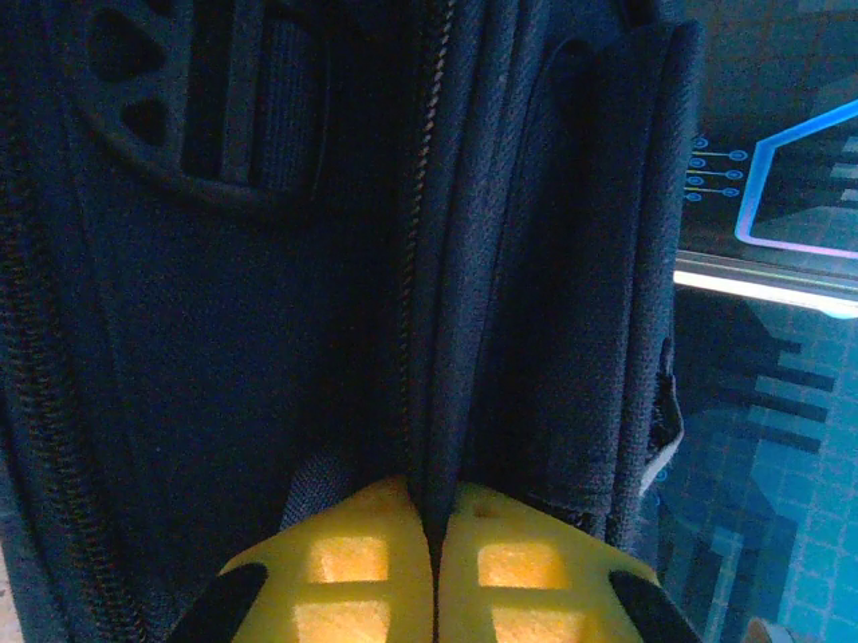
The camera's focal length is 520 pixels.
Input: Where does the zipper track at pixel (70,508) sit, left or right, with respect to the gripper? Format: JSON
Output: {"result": "left"}
